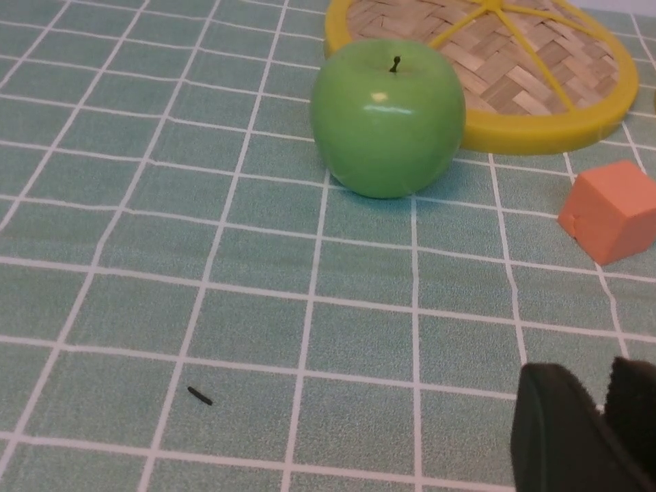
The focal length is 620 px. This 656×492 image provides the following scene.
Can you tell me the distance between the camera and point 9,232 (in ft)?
0.943

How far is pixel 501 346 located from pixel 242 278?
120 mm

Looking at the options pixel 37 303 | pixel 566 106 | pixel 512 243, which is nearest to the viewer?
pixel 37 303

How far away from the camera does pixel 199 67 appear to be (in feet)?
1.306

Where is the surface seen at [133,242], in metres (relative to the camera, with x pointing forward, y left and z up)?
(0.291, 0.090, 0.002)

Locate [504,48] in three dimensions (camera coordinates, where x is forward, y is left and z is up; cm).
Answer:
(39.3, -11.3, 12.6)

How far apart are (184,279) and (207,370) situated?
4.9 centimetres

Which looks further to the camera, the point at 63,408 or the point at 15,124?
the point at 15,124

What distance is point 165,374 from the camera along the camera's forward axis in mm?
245

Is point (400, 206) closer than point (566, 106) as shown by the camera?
Yes

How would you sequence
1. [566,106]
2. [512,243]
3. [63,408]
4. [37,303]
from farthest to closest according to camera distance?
[566,106] > [512,243] > [37,303] > [63,408]

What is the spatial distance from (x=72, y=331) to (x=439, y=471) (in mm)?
155

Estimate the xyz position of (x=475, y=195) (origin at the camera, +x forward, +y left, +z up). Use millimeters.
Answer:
(340, -82, 28)

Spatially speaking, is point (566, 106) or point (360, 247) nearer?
point (360, 247)

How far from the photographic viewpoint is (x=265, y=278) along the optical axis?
0.930 feet

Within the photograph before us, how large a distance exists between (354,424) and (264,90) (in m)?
0.230

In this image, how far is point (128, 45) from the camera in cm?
40.8

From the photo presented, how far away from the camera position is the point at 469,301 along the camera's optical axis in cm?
28.6

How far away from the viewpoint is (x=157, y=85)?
381mm

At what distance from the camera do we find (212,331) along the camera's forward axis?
0.260 m

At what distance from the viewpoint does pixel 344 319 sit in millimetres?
271

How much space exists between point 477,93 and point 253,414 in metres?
0.238

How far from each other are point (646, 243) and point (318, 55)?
24.0 centimetres
